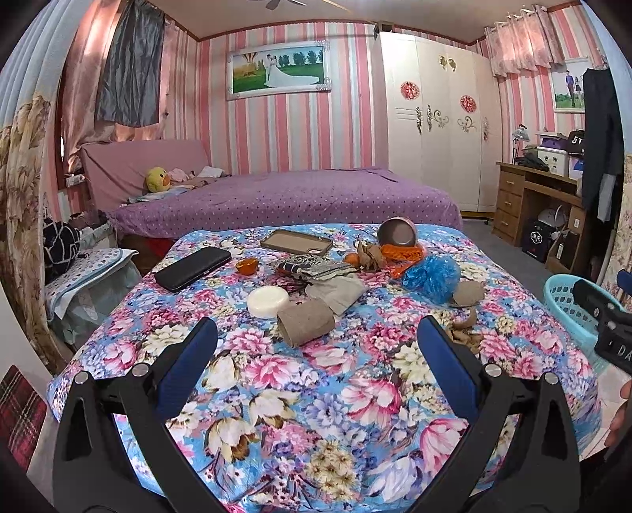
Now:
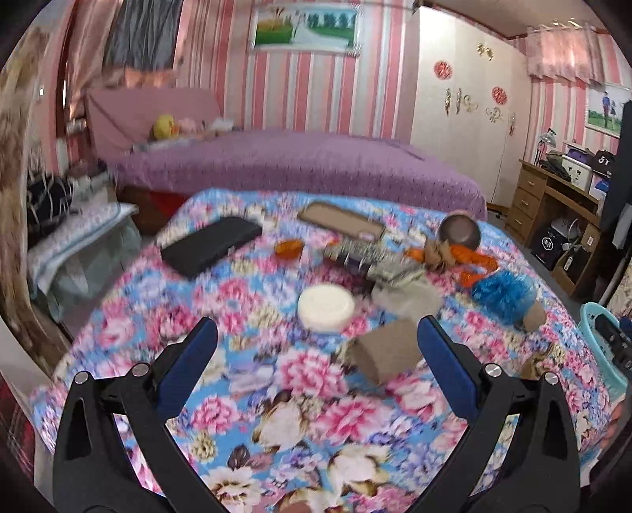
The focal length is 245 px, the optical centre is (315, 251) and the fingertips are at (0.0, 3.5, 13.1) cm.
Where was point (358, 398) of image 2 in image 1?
[277, 356]
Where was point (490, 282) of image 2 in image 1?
[415, 269]
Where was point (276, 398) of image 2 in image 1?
[218, 355]
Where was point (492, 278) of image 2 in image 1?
[417, 266]
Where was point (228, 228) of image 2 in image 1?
[204, 255]
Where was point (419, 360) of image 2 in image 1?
[333, 331]
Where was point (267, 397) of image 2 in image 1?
[213, 354]
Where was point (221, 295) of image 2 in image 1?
[195, 300]
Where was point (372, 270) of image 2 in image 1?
[300, 270]
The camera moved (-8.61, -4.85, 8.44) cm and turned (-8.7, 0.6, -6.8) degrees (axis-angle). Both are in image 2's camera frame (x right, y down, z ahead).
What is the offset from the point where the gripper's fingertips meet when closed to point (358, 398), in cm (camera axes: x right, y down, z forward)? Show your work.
In image 1: (277, 356)
Lens distortion: too large to triangulate
Estimated depth ≈ 16.3 cm
Right of the camera ≈ 3.3 cm
Down from the camera ≈ 11.5 cm
From the fingertips = (right, down, depth) - fingertips = (3.3, 11.5, 16.3) - (0.0, 3.5, 13.1) = (3.3, 8.0, 3.2) cm
Is that point where the fingertips would close? no
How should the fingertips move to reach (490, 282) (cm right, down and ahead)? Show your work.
In image 1: (415, 269)
Lens distortion: too large to triangulate
Estimated depth ≈ 25.8 cm
Right of the camera ≈ 22.8 cm
Down from the camera ≈ 4.1 cm
From the fingertips = (right, down, depth) - fingertips = (22.8, 4.1, 25.8) - (0.0, 3.5, 13.1) = (22.8, 0.6, 12.7) cm
Is that point where the fingertips would close? no
